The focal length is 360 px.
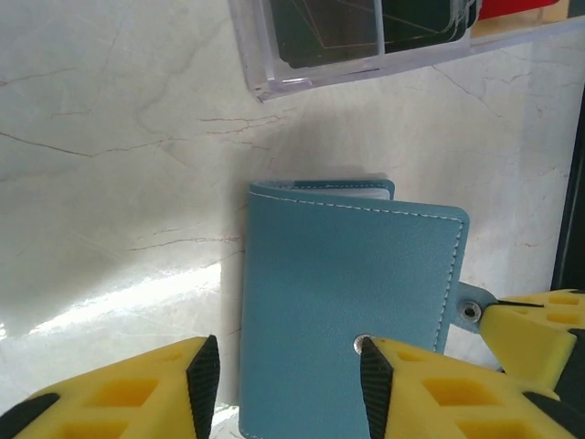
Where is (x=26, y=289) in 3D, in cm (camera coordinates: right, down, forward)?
(-7.5, 2.0, 10.3)

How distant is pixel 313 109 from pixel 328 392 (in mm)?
111

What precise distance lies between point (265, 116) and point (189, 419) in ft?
0.334

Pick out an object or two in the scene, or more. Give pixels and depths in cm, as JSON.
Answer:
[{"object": "card holder", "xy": [347, 274], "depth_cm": 12.3}]

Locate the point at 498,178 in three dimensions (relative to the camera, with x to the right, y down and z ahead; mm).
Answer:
(147, -29, 247)

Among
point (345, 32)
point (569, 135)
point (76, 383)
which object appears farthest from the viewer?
point (569, 135)

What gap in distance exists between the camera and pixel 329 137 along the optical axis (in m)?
0.154

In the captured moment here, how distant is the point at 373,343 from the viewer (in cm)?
8.3

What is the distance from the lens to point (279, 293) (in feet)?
0.429

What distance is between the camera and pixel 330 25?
10.9 centimetres

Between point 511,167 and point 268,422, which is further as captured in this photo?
point 511,167

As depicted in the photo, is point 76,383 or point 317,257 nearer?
point 76,383

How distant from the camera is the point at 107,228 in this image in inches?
4.39

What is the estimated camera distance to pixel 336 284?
0.125m

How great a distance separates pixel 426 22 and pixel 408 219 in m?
0.057

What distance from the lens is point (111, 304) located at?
11.8cm

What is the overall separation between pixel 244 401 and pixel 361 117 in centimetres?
13.1

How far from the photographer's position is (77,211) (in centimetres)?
10.6
